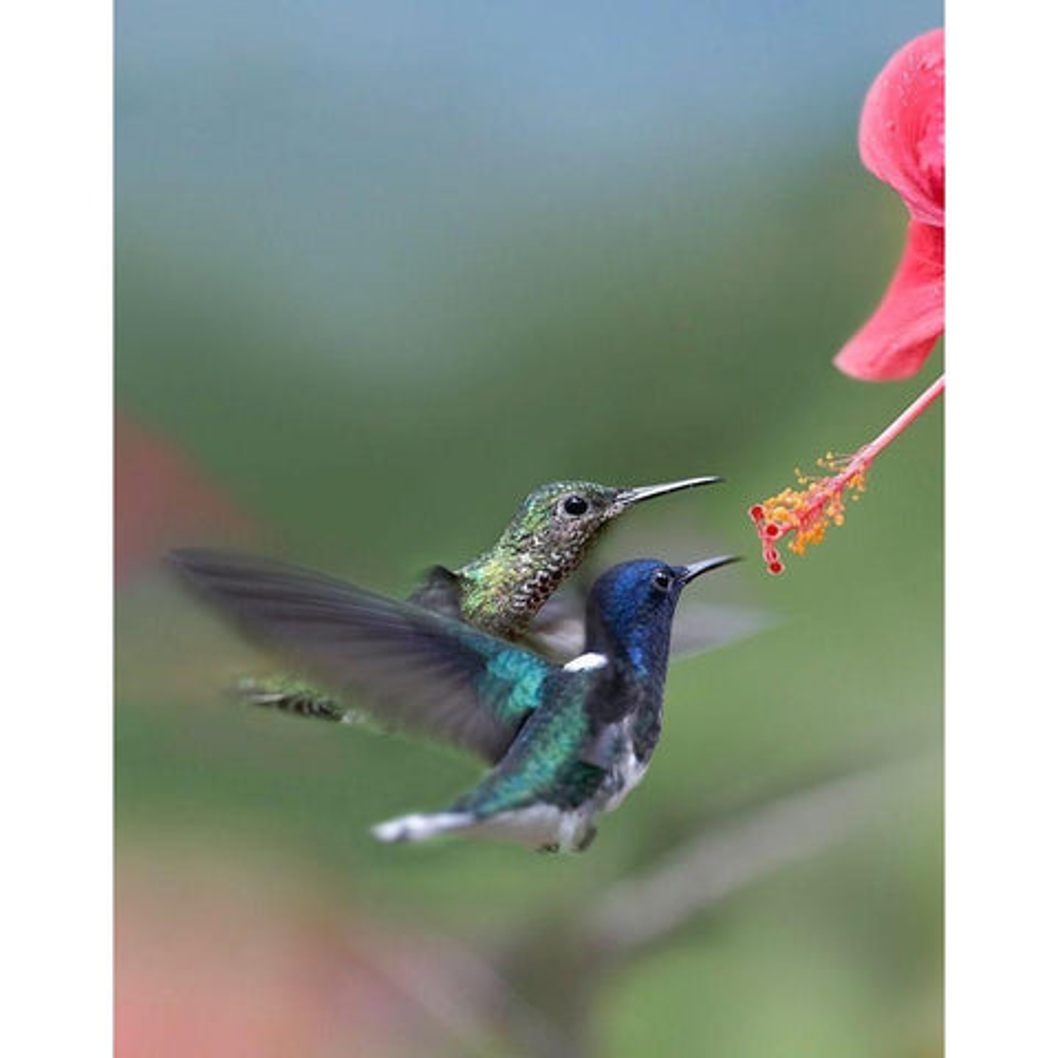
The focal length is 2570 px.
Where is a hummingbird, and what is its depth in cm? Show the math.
Position in the image: (479, 686)
Endpoints: (175, 563), (655, 739)
Span in the image = √((655 - 175)² + (739 - 563)²) = 511 px
True span ≈ 10.0 cm
Depth = focal length · true span / span in the image = 2570 · 10.0 / 511 = 50.3 cm
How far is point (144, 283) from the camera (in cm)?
59.3
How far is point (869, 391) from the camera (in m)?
0.607
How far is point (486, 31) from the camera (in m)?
0.598
